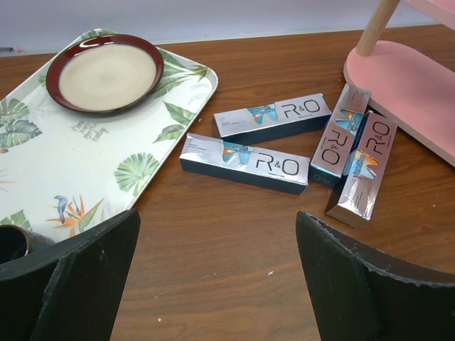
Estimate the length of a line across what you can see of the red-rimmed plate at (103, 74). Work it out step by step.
Physical span ≈ 20.2 cm
Edge pixels: (47, 86), (163, 61)
Span in pixels = sqrt((163 - 47)^2 + (86 - 61)^2) = 119 px
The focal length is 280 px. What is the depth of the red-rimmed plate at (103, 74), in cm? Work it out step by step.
Depth = focal length * physical span / span in pixels = 280 * 20.2 / 119 = 47.5 cm
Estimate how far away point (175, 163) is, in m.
0.44
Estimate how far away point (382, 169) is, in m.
0.40
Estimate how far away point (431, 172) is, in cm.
44.8
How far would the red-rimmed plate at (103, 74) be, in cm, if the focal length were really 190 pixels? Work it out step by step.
Depth = focal length * physical span / span in pixels = 190 * 20.2 / 119 = 32.3 cm
